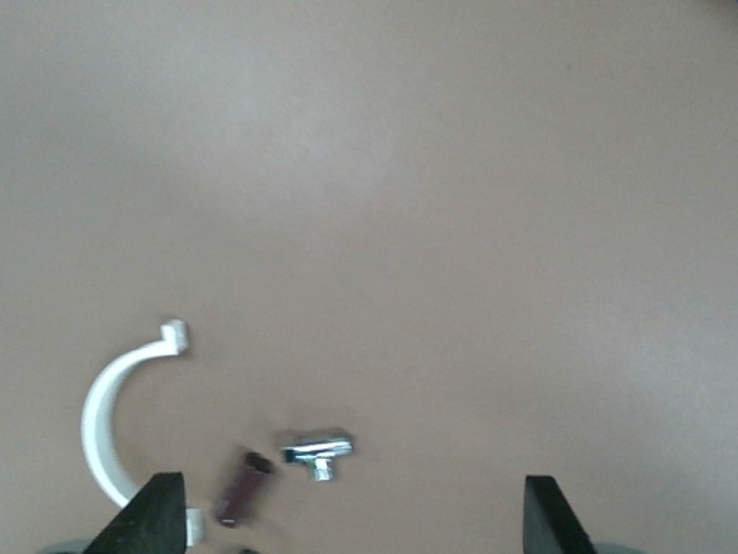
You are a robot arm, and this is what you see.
If you measured straight from the point at (631, 158) to the point at (348, 395) with a ruler, what would you get? Tell me briefly.
316 millimetres
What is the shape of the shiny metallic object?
The shiny metallic object is shaped like the letter T.
distance from the white arc clip near (94, 427) to the point at (199, 504)? Tell me briefly.
Best guess: 118 millimetres.
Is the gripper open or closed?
It is open.
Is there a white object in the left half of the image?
Yes, there is.
